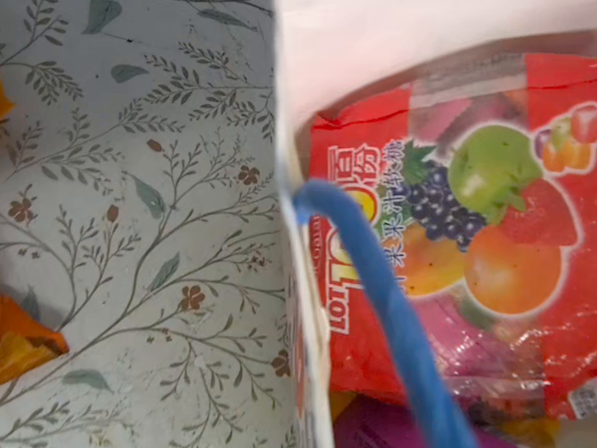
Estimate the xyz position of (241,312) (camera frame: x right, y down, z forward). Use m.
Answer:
(-0.036, 0.057, 0.334)

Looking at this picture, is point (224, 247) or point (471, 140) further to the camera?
point (224, 247)

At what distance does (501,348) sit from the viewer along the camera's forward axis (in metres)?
0.165

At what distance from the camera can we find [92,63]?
1.104ft

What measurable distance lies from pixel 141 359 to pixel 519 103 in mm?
249

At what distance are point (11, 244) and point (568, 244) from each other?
0.289 m

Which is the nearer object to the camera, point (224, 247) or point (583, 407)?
point (583, 407)

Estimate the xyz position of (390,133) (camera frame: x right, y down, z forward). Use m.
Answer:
(0.035, -0.031, 0.183)

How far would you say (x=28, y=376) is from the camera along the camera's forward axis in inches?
11.17

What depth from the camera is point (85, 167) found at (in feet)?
1.050

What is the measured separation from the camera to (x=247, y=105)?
1.211 feet

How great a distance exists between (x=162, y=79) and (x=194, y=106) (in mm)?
26

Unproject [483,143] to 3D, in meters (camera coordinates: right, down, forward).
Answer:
(0.067, -0.026, 0.171)

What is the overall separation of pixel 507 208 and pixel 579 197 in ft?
0.078

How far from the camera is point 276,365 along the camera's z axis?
333mm

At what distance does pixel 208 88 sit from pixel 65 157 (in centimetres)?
10.4

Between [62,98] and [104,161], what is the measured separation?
4.3 centimetres

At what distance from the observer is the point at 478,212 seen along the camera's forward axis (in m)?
0.170

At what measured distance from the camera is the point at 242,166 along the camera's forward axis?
35.7 centimetres

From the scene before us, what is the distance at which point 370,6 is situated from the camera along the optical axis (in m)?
0.146
